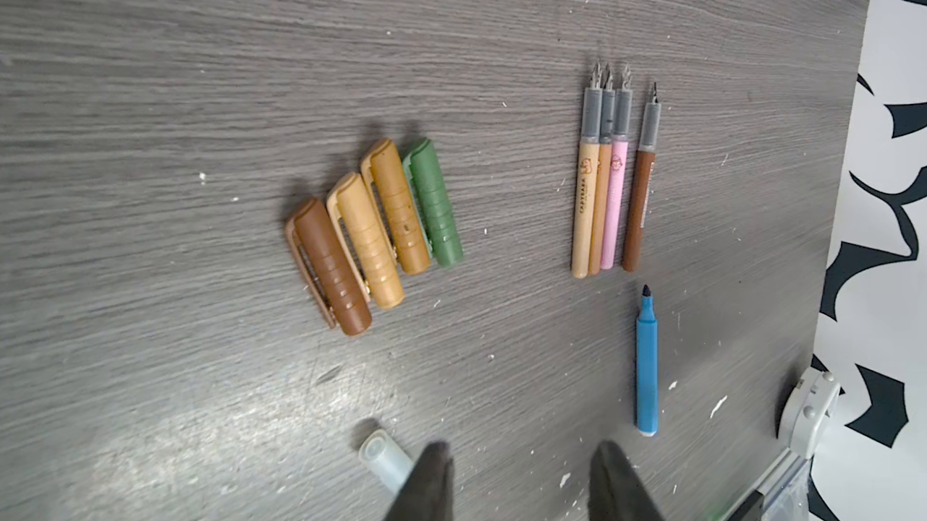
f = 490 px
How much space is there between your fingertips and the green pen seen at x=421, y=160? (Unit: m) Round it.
0.14
